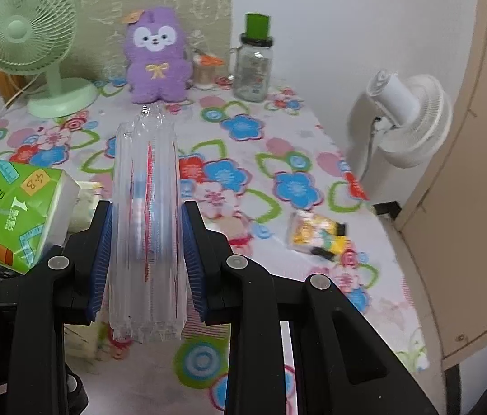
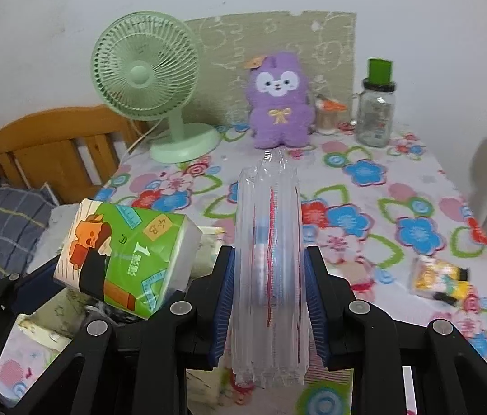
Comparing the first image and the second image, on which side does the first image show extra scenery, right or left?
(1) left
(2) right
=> 2
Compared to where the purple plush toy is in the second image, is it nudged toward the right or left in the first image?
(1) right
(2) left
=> 2
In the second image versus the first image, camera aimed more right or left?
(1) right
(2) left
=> 2
